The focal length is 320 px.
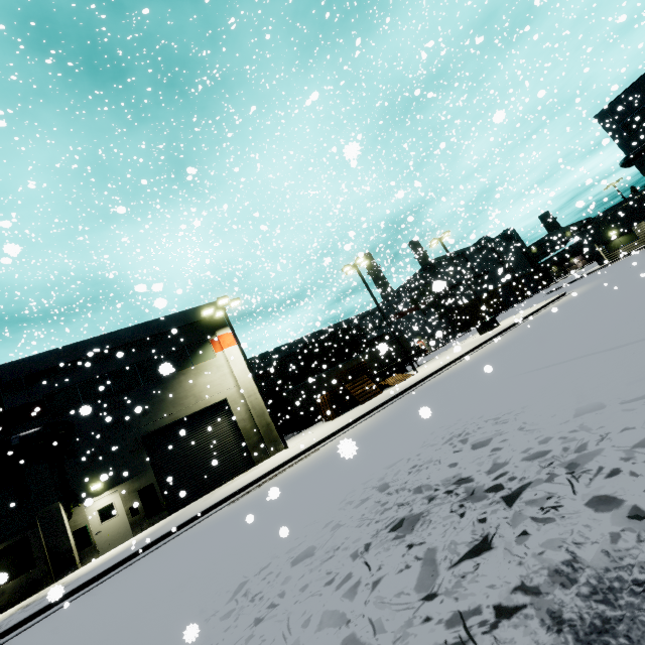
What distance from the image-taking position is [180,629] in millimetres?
4621

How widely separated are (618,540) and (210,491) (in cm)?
2001

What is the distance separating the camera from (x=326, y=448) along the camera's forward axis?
13625 mm

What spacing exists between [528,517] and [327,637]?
223 centimetres

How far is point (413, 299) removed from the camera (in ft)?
196

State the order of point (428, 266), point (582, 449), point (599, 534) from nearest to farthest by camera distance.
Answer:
1. point (599, 534)
2. point (582, 449)
3. point (428, 266)

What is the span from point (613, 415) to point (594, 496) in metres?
1.88

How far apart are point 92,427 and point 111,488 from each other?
3356 mm

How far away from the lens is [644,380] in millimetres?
4789

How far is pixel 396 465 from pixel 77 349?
19516mm

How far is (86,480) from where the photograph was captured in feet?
33.8

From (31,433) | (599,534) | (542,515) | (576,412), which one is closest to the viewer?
(599,534)

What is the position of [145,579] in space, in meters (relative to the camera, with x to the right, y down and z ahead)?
(-4.48, 6.52, 8.16)

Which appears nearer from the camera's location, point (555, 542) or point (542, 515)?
point (555, 542)

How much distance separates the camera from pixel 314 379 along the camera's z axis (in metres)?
29.1

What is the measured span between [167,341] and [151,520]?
9944 mm

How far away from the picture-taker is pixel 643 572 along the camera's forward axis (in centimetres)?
211

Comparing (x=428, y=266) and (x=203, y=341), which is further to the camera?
(x=428, y=266)

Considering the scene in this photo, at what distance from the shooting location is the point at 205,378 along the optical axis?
808 inches

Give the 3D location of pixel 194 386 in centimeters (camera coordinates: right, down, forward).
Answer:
(-801, 399, 2011)

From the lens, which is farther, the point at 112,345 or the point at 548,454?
the point at 112,345

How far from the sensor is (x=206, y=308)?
2008 centimetres

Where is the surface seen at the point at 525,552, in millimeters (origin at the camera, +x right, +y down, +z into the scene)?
(1743, 1976, 2768)
